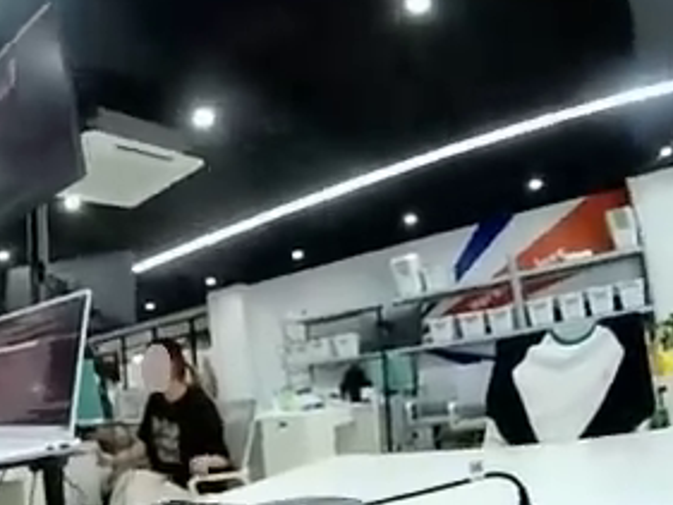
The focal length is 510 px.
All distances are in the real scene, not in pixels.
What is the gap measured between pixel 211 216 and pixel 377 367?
2278 mm

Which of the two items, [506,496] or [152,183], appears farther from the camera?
[152,183]

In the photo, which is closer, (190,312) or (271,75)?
(271,75)

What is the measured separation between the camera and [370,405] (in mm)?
4296

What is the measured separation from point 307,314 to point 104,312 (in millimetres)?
4138

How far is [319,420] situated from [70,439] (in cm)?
315.1

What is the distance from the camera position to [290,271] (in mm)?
6198

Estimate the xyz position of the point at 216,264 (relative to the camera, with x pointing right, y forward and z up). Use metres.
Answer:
(-1.395, 5.807, -0.136)

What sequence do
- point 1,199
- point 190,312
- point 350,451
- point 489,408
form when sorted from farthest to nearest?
point 190,312 → point 350,451 → point 489,408 → point 1,199

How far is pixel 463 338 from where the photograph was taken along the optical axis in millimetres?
5116

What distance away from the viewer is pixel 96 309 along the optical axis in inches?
75.29

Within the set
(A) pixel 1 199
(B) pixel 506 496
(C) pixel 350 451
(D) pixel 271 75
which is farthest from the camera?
(C) pixel 350 451

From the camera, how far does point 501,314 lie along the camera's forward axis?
4.950 metres

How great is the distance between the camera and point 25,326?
30.09 inches

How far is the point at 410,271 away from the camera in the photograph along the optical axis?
18.291ft

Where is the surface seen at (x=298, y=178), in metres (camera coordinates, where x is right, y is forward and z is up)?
(-0.336, 4.734, 0.693)

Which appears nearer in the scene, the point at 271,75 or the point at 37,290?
the point at 37,290

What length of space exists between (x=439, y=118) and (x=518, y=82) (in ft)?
2.553

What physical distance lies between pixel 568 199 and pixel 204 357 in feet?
14.902

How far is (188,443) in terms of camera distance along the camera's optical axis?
82.49 inches

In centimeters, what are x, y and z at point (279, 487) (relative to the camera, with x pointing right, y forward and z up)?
(-8.8, 84.4, -42.1)

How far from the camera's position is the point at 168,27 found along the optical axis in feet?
8.640

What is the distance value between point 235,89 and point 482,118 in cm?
213.0
